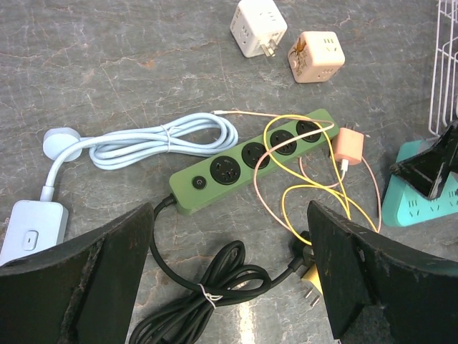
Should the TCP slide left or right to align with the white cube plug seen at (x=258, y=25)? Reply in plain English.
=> With respect to the fingers, the white cube plug seen at (x=258, y=25) is located on the right.
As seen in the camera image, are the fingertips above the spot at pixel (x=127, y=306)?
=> Yes.
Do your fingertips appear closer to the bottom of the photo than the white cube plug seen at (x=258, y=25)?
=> Yes.
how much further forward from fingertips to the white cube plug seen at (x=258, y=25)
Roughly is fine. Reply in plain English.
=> The gripper's remaining advance to be level with the white cube plug seen at (x=258, y=25) is 32 centimetres.
